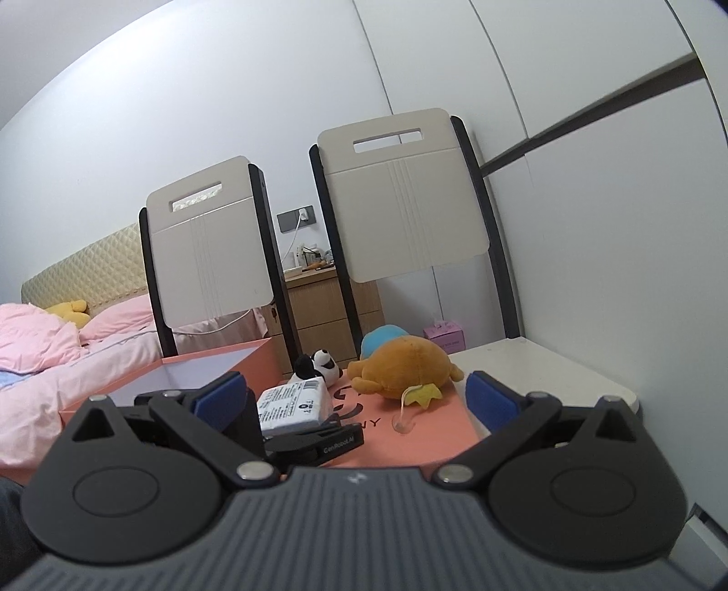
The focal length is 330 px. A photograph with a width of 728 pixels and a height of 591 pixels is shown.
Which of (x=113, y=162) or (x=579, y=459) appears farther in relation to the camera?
(x=113, y=162)

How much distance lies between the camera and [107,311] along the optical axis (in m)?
1.109

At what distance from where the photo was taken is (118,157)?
1458 mm

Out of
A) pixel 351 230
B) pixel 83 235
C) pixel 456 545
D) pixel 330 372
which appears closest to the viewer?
pixel 456 545

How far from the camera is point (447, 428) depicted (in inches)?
12.97

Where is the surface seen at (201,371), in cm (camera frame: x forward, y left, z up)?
(67.0, 33.2, -16.8)

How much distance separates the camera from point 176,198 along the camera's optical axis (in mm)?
692

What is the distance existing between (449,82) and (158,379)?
962 mm

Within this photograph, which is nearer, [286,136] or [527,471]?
[527,471]

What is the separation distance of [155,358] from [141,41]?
6.835 feet

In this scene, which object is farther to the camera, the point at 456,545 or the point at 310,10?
the point at 310,10

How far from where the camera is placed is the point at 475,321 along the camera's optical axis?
1.030 metres

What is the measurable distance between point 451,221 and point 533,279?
0.198 metres

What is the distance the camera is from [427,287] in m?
1.555

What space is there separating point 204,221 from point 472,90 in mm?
636

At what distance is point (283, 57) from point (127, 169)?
102.4 centimetres

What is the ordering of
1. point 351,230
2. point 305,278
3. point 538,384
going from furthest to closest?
point 305,278 → point 351,230 → point 538,384

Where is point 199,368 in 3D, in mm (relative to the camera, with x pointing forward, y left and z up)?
(670, 336, -162)

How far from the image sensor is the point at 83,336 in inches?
40.68

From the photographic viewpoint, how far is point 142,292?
1421 mm

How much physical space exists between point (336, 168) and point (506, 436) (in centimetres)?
66.0

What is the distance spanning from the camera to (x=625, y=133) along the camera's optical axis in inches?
9.50

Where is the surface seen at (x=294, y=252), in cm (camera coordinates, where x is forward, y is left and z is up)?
(151.9, 27.6, 19.0)
